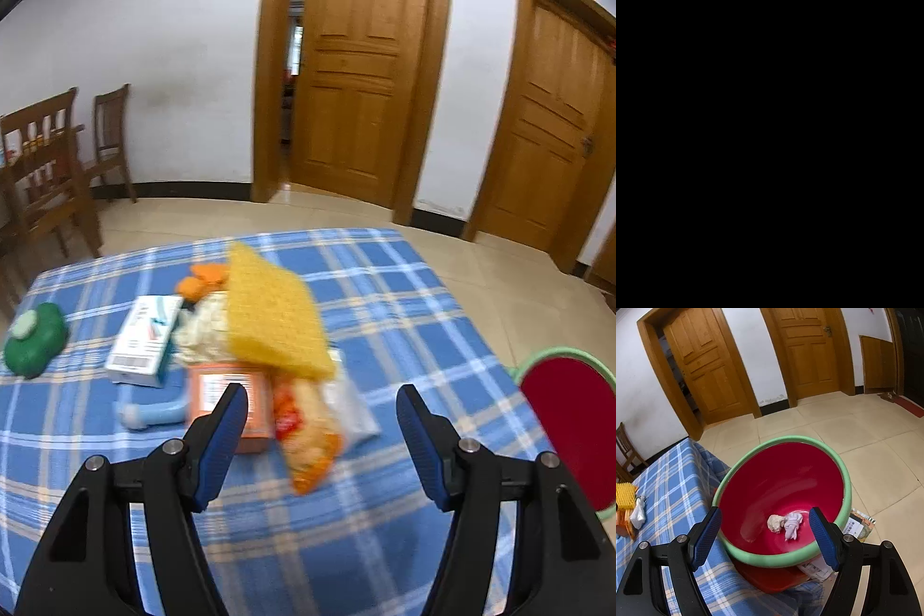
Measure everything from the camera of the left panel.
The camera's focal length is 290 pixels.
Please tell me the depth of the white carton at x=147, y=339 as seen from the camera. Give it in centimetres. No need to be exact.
22 centimetres, roughly.

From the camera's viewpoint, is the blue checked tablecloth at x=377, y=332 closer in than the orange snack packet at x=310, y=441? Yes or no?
no

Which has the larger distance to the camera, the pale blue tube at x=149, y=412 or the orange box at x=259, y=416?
I think the pale blue tube.

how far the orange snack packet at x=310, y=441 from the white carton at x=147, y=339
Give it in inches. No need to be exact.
Best guess: 6 inches.

